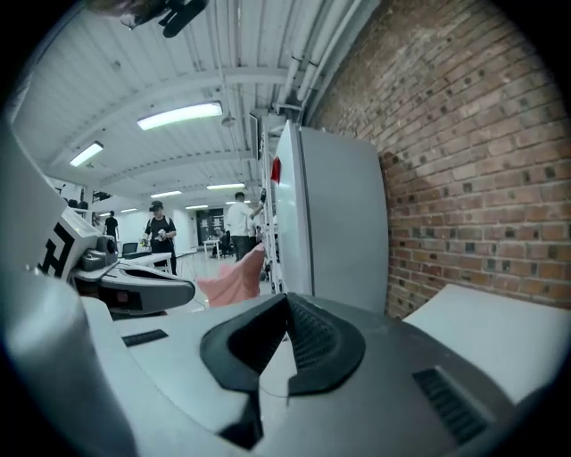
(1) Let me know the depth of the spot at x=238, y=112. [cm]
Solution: Around 163.4 cm.
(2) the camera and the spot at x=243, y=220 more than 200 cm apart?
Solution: yes
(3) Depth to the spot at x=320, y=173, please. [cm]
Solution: 54.8 cm from the camera.
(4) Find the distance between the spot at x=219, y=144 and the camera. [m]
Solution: Roughly 2.319 m from the viewpoint.
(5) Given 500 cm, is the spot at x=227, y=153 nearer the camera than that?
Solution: yes
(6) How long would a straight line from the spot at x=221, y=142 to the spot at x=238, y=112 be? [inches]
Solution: About 34.3 in, straight-line.
